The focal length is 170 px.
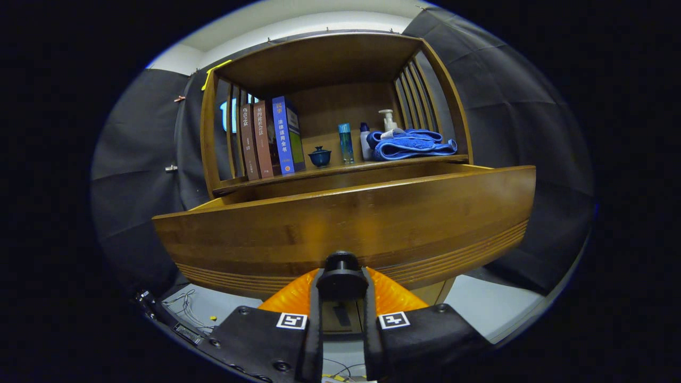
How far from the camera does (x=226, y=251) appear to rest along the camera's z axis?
0.433 ft

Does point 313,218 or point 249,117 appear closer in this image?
point 313,218

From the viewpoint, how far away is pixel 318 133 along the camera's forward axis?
59.0 cm

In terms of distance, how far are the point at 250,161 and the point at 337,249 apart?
16.66 inches

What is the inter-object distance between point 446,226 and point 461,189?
38mm

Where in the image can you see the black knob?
(341, 262)

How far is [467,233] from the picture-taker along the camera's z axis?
13.4 cm

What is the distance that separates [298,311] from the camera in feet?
0.245

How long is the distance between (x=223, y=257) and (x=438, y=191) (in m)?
0.208

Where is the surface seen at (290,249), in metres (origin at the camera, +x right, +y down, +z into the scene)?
(-0.044, 0.047, 0.131)

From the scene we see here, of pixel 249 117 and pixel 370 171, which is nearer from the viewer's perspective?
pixel 370 171

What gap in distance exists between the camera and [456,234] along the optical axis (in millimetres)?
134

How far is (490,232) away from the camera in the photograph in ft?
0.445

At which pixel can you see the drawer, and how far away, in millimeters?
(346, 223), 127 millimeters

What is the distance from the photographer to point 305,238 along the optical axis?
5.09 inches

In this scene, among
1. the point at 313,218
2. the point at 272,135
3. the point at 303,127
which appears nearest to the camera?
the point at 313,218

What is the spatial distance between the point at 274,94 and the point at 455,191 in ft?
2.304

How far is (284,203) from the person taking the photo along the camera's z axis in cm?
12.2

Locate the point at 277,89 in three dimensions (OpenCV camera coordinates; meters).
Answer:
(-0.243, -0.457, 0.483)
